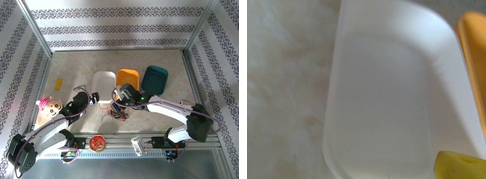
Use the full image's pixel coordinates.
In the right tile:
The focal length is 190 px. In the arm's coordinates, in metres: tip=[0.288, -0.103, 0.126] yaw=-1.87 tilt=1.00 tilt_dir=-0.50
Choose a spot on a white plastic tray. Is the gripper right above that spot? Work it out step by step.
White plastic tray: pixel (390, 94)
Spot straight below the gripper: (304, 178)
Gap right in the image ≈ 0.105 m
Gap up in the image ≈ 0.108 m
Image right, in the arm's axes = (cos(yaw), sin(yaw)) = (cos(-1.87), sin(-1.87)) = (-0.295, -0.956)
Image up, in the arm's axes = (-sin(yaw), cos(yaw)) = (0.956, -0.295)
Move = gap right * image right + gap up * image up = 0.105 * (-0.295, -0.956) + 0.108 * (0.956, -0.295) = (0.072, -0.132) m
New position = tip + move = (0.288, -0.103) + (0.072, -0.132) = (0.360, -0.235) m
Distance to move = sqrt(0.072^2 + (-0.132)^2) = 0.150 m
Lined up (within 0.02 m)? 0.150 >= 0.02, so no
